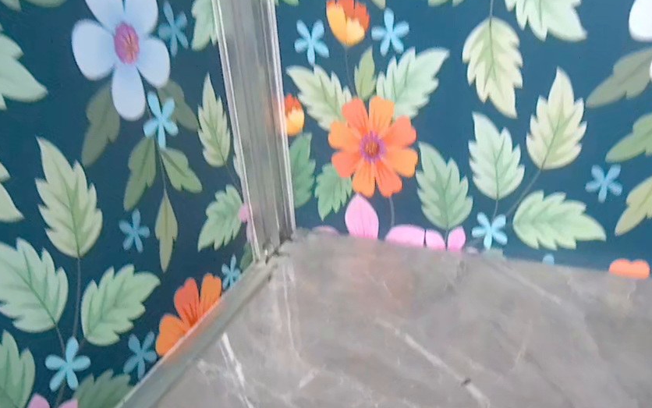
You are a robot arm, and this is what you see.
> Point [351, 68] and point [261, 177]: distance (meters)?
About 0.132 meters
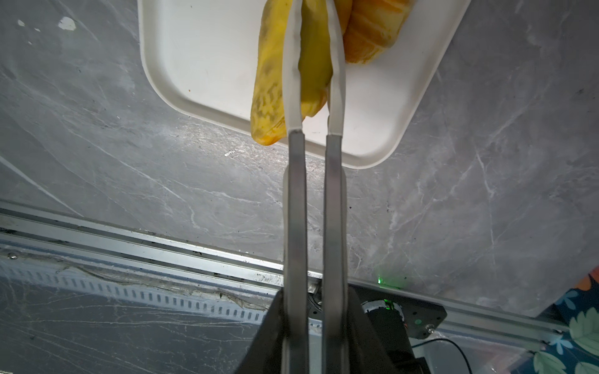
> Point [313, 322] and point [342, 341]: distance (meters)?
About 0.011 meters
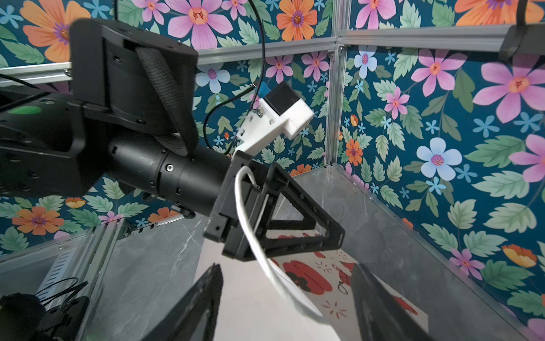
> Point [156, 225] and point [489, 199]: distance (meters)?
About 0.788 meters
